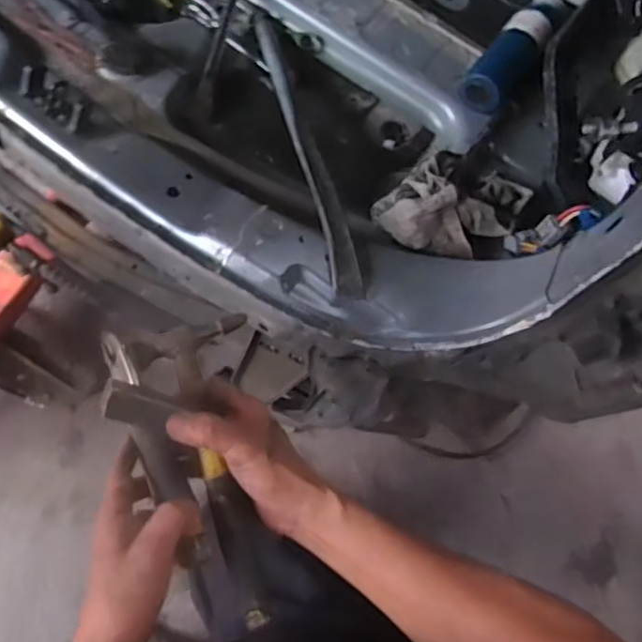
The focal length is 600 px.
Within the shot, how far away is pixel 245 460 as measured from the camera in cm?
44.6

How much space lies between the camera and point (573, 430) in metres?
1.563

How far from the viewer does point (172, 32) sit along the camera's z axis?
878 millimetres

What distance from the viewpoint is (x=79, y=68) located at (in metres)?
0.746

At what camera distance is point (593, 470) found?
1620mm

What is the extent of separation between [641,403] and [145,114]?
0.676 metres

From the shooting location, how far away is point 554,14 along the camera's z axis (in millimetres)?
901

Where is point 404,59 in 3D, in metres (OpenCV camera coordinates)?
(0.117, -0.400, 0.910)

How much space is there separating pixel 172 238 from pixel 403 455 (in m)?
1.012

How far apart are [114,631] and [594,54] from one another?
98.7 centimetres

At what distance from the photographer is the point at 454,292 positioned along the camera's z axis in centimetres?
69.5

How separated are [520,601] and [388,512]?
114.5 centimetres

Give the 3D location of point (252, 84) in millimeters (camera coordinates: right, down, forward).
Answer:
(-110, -362, 879)

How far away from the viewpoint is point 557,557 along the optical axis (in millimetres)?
1520

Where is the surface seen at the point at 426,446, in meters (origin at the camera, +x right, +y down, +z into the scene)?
(0.232, 0.291, 1.514)

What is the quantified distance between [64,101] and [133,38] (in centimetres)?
15.4

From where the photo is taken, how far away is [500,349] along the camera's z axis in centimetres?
66.2

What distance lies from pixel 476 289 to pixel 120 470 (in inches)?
16.70
